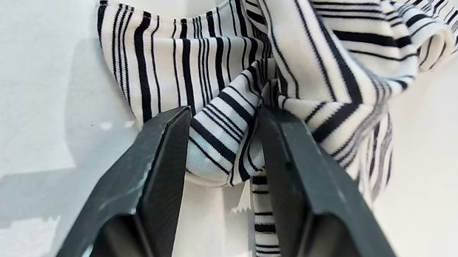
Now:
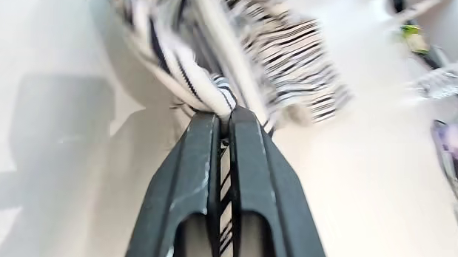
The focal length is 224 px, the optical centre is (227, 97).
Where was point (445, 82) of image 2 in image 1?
out of view
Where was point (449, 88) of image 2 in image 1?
out of view
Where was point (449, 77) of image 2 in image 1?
out of view
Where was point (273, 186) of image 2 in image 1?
on the gripper
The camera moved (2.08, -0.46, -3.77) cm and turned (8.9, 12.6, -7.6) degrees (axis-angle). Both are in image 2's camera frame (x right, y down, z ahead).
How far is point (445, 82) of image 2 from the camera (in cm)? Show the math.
Match in image 1: out of view, so can't triangulate
Depth ~ 54.7 cm
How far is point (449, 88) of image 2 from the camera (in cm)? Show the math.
Match in image 1: out of view, so can't triangulate
Depth ~ 54.2 cm
